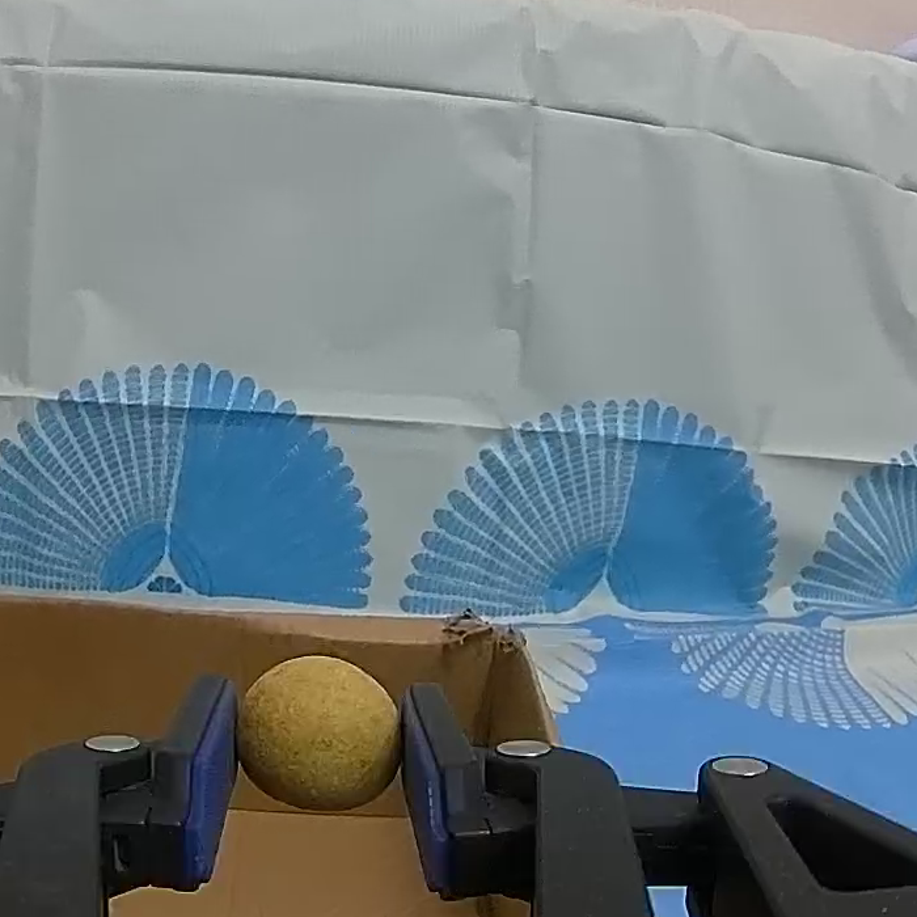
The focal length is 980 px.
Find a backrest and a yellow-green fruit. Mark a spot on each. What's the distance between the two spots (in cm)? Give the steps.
Backrest: at (398, 295), depth ≈ 62.9 cm
Yellow-green fruit: at (318, 744), depth ≈ 12.7 cm
Offset across the image ≈ 16.1 cm
Depth offset = 62.9 - 12.7 = 50.2 cm
Total distance = sqrt(offset across the image^2 + depth offset^2) = sqrt(16.1^2 + 50.2^2) = 52.7 cm
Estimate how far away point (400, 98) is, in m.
0.61
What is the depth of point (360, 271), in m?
0.62
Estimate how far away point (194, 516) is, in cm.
63.7
